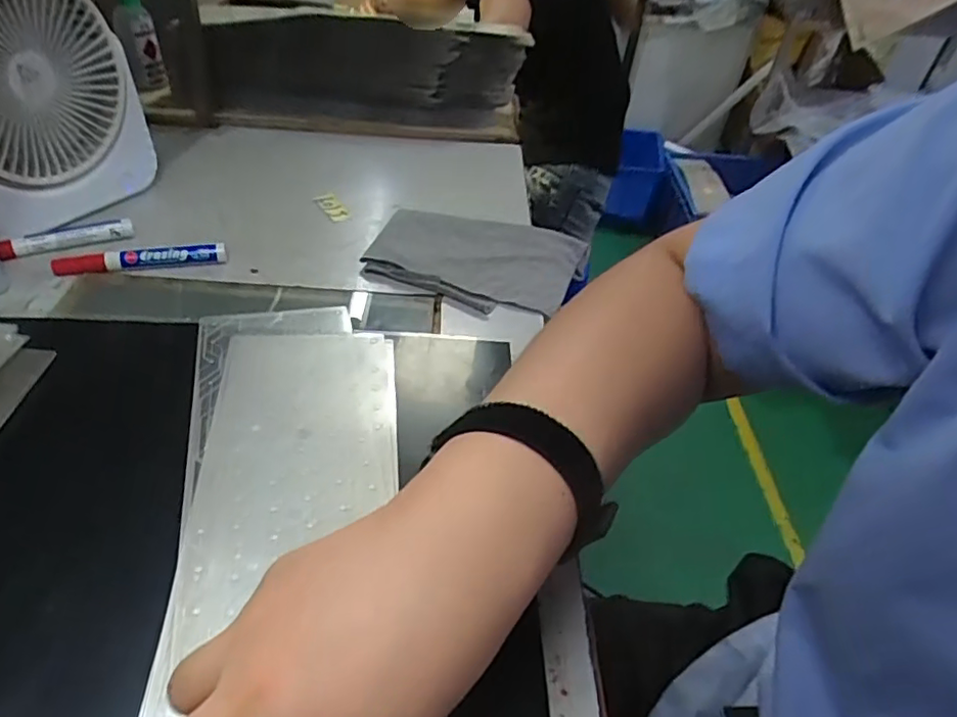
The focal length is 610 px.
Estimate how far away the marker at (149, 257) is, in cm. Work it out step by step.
Edge pixels: (51, 266), (227, 253)
Physical span across the view ≈ 14.8 cm
Span in pixels = sqrt((227 - 51)^2 + (266 - 253)^2) = 176 px
Distance from the camera = focal length * physical span / span in pixels = 610 * 14.8 / 176 = 51.3 cm
